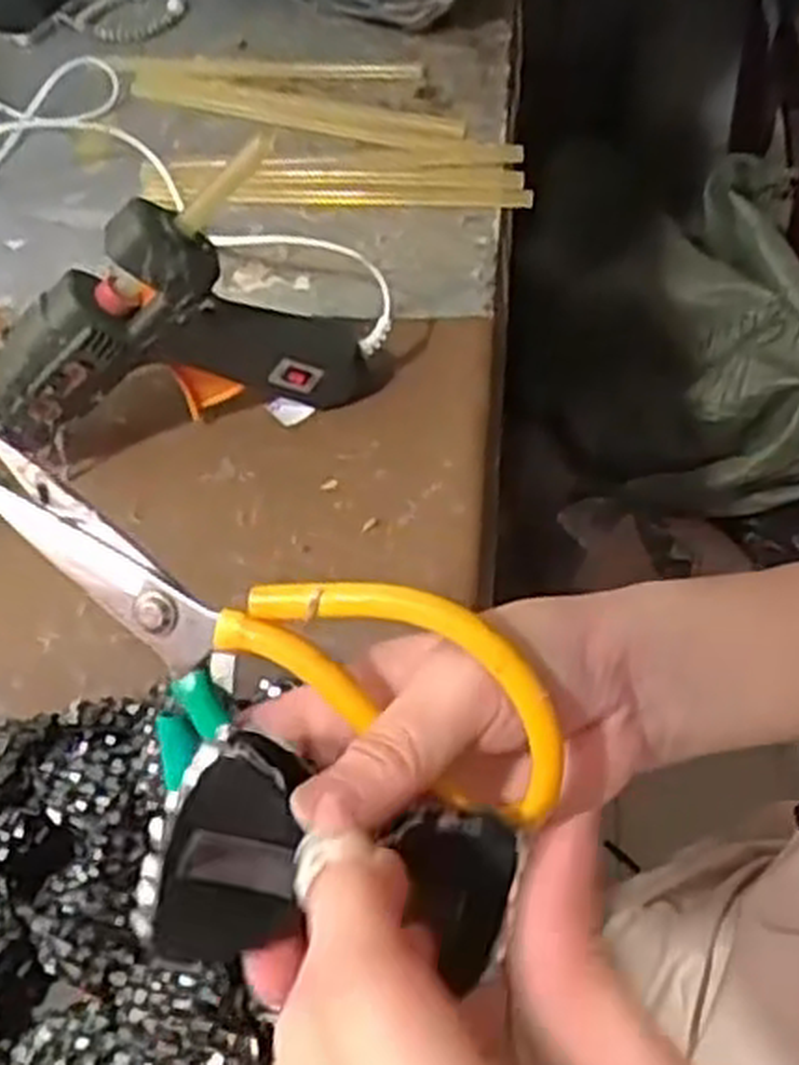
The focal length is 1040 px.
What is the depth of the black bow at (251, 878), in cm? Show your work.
Endpoints: (152, 838), (495, 952)
True size ≈ 8.8 cm
Apparent size = sqrt((495 - 152)^2 + (952 - 838)^2) = 361 px
Depth = focal length * true size / apparent size = 1040 * 8.8 / 361 = 25.4 cm
